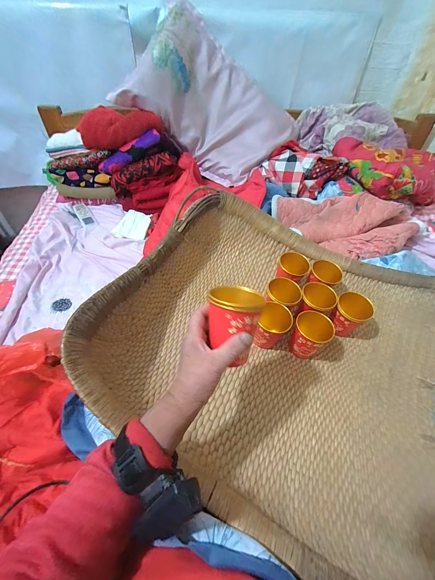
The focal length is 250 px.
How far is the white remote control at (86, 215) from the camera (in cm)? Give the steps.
Opposite edges: (77, 204), (91, 226)
Real size across the view ≈ 10.2 cm
Apparent size = √((91 - 77)² + (226 - 204)²) = 26 px
Depth = focal length × real size / apparent size = 250 × 10.2 / 26 = 98.1 cm
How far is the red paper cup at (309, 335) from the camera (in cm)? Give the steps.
Opposite edges: (309, 310), (309, 359)
Real size across the view ≈ 9.7 cm
Apparent size = 359 - 310 = 49 px
Depth = focal length × real size / apparent size = 250 × 9.7 / 49 = 49.5 cm
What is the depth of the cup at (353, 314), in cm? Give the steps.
Opposite edges: (348, 291), (348, 336)
Real size across the view ≈ 9.6 cm
Apparent size = 336 - 291 = 45 px
Depth = focal length × real size / apparent size = 250 × 9.6 / 45 = 53.3 cm
